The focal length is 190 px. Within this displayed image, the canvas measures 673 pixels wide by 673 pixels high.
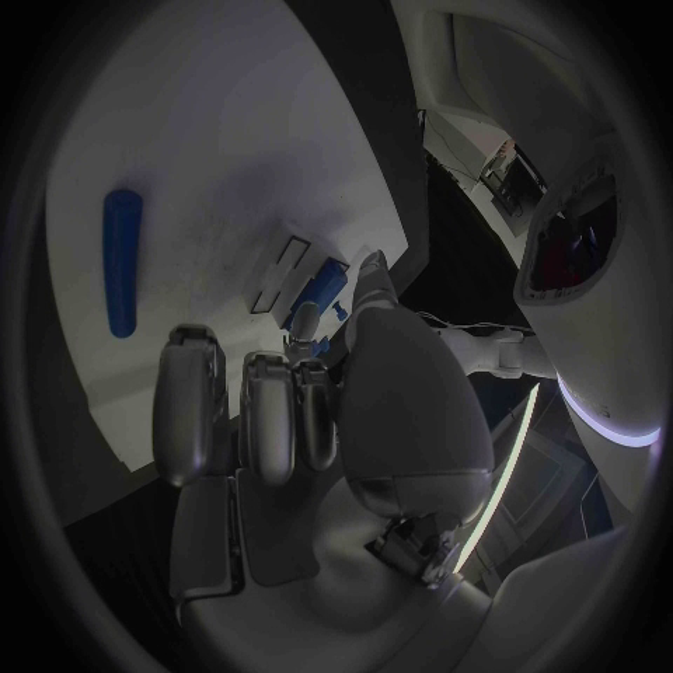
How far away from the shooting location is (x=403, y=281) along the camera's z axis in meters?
0.53

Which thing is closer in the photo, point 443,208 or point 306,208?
point 306,208

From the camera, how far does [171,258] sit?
2.67 inches

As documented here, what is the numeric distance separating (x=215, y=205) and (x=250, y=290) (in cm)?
5.9

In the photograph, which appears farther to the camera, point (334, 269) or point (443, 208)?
point (443, 208)

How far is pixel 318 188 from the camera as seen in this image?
0.10m

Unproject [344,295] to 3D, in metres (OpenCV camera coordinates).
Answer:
(0.016, -0.044, 0.251)

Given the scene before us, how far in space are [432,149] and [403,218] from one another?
1.47 m

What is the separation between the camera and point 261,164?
70mm

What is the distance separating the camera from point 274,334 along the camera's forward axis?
20.6cm

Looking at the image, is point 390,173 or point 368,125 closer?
point 368,125

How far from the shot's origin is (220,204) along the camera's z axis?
0.07 m

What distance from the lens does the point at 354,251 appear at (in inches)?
7.58

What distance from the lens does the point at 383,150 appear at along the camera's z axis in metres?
0.11

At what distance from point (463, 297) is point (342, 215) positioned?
1.33 metres

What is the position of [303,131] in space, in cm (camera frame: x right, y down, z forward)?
(-1.4, -7.9, 7.0)

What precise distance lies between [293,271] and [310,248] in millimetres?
17
